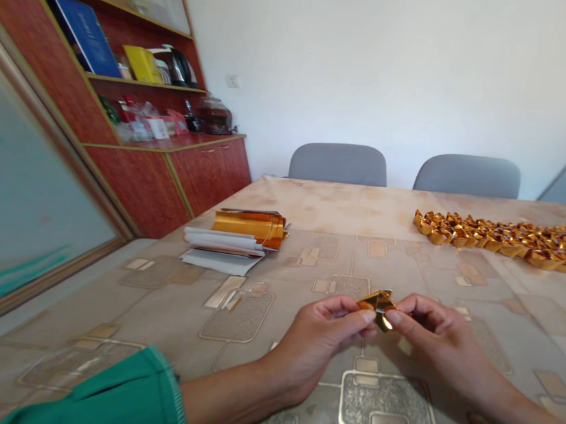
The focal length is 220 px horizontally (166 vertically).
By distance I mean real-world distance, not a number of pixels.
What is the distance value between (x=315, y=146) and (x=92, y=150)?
3.875ft

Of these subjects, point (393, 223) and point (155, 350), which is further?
point (393, 223)

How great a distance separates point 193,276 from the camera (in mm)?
391

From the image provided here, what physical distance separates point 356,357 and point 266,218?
33.9 centimetres

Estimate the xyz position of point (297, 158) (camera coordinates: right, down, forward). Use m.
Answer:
(0.057, -0.278, 0.854)

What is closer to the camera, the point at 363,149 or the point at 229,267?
the point at 229,267

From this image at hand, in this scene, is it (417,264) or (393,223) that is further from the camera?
(393,223)

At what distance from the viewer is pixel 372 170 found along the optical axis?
0.808 meters

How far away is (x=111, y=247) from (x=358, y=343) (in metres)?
1.839

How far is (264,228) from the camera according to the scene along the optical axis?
1.540ft

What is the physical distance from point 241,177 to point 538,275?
1.930 metres

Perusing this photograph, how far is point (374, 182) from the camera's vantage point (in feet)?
2.657

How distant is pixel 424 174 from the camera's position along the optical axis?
2.405 ft

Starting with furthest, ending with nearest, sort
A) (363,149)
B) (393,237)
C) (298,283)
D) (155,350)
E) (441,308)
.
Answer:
(363,149), (393,237), (298,283), (155,350), (441,308)

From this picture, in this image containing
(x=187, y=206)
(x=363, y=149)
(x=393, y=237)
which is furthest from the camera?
(x=187, y=206)

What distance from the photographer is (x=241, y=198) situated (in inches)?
27.01

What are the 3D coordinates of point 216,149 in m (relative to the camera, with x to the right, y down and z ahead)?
(-0.394, -0.525, 1.532)

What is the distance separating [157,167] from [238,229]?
101.6cm

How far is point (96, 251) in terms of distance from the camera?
5.499ft

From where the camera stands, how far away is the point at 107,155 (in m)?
1.372

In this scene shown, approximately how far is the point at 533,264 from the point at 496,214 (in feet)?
0.871

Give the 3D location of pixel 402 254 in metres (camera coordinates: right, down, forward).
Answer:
(0.234, 0.115, 0.387)

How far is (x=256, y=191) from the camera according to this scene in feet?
2.404
